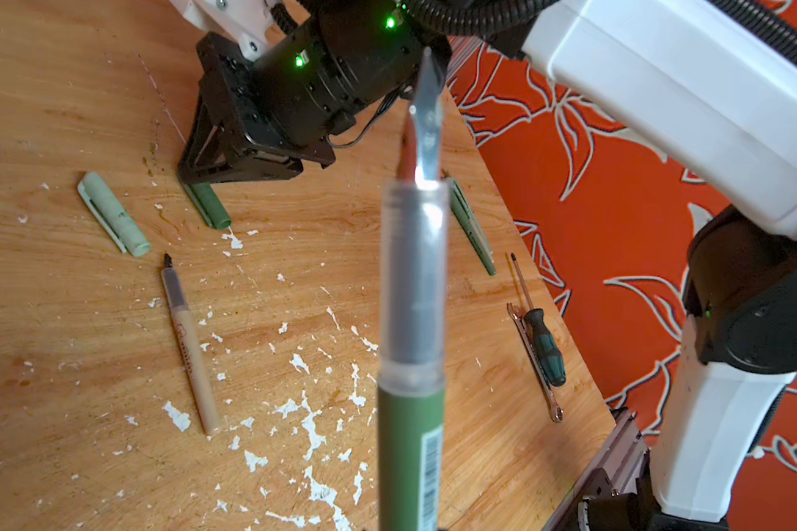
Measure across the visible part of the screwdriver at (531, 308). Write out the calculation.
Physical size ≈ 20.3 cm
Edge pixels: (513, 254), (559, 386)
Apparent size = sqrt((559 - 513)^2 + (386 - 254)^2) = 140 px
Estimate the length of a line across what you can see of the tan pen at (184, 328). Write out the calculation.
Physical size ≈ 12.2 cm
Edge pixels: (164, 255), (214, 433)
Apparent size = sqrt((214 - 164)^2 + (433 - 255)^2) = 185 px
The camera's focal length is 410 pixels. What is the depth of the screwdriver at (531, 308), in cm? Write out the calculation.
Depth = focal length * physical size / apparent size = 410 * 20.3 / 140 = 59.5 cm
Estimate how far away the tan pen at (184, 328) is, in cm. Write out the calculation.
Depth = focal length * physical size / apparent size = 410 * 12.2 / 185 = 27.0 cm
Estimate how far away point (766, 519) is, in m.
0.647
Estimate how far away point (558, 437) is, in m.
0.546
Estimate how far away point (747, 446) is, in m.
0.327
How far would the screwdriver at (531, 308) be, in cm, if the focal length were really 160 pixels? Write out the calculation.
Depth = focal length * physical size / apparent size = 160 * 20.3 / 140 = 23.2 cm
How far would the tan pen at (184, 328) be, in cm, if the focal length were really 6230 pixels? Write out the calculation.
Depth = focal length * physical size / apparent size = 6230 * 12.2 / 185 = 410.8 cm
